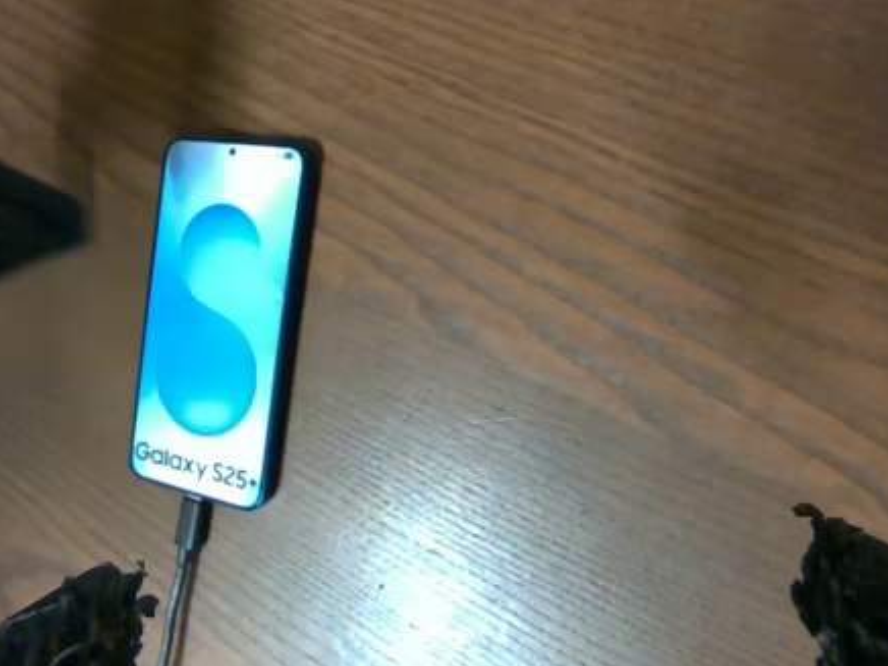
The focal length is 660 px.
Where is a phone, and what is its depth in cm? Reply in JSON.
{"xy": [241, 180], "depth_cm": 28.2}
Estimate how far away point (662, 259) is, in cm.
23.9
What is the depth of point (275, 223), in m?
0.28
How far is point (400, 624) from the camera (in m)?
0.28
